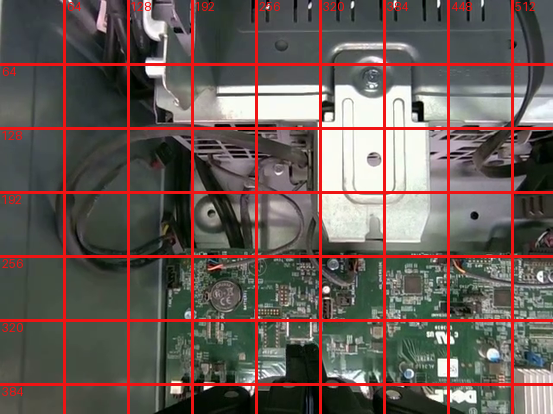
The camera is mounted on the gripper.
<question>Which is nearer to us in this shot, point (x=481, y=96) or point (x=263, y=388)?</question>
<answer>point (x=263, y=388)</answer>
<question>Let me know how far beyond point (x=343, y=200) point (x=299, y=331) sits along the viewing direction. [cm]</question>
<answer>7.8cm</answer>
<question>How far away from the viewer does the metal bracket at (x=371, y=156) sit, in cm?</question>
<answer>14.7cm</answer>
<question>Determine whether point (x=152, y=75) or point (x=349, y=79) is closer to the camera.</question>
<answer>point (x=152, y=75)</answer>
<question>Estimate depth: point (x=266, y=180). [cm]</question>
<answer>24.4cm</answer>
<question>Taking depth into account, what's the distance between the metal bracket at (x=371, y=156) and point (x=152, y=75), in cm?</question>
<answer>9.3cm</answer>
